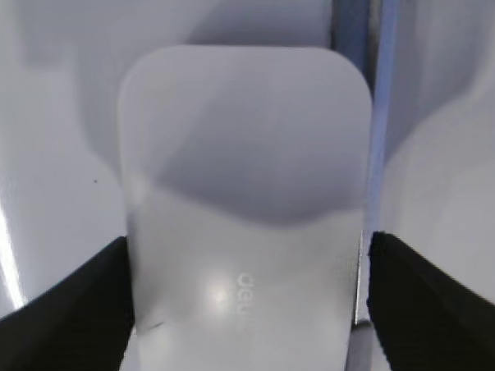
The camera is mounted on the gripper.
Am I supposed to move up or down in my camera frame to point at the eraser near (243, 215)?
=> up
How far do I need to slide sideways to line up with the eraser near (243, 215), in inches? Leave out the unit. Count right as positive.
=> -0.1
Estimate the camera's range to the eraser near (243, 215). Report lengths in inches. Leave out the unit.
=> 3.9
